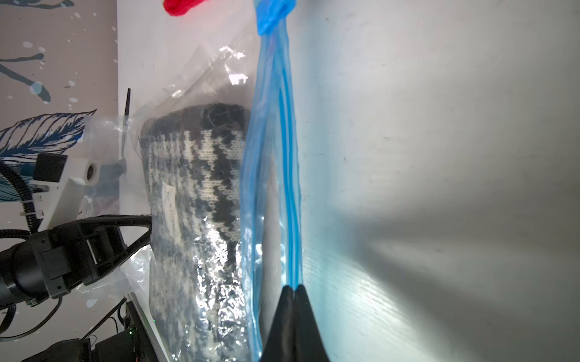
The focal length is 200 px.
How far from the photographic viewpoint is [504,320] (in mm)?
73

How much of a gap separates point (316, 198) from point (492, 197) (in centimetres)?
7.5

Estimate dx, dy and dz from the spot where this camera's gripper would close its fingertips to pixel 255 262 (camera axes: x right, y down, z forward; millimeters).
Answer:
(-24, 2, 41)

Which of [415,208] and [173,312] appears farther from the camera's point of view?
[173,312]

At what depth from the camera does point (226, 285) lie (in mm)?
139

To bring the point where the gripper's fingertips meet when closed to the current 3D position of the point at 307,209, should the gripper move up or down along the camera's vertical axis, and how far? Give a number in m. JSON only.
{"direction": "up", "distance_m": 0.033}

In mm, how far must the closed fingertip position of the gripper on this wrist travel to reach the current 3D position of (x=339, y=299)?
37

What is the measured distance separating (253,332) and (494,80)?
168mm

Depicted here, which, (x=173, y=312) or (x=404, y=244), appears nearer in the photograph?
(x=404, y=244)

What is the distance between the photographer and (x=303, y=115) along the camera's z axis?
0.122 meters

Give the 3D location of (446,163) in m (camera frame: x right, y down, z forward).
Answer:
(0.062, -0.006, 0.080)

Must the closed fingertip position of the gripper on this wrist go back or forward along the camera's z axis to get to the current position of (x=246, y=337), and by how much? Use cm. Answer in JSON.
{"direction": "forward", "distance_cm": 4.0}

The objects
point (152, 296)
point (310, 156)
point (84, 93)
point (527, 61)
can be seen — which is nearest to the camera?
point (527, 61)

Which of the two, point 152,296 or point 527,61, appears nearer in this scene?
point 527,61

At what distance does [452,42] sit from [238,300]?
167mm

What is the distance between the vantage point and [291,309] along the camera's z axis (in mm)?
78

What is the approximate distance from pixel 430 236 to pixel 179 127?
168mm

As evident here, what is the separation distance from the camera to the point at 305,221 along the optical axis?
0.127 m

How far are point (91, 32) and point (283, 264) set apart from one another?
783 mm

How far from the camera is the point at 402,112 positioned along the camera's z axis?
88 millimetres

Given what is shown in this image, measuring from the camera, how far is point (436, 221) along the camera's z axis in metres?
0.084

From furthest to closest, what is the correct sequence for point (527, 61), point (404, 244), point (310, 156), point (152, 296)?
point (152, 296)
point (310, 156)
point (404, 244)
point (527, 61)

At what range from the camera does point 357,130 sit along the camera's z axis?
0.101 m

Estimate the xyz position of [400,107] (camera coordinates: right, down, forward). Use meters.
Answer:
(0.048, -0.029, 0.089)

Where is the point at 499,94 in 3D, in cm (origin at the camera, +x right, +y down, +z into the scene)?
(7.2, -2.7, 7.0)

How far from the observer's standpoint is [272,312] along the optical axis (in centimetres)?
14.6

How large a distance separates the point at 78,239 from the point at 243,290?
20.7 cm
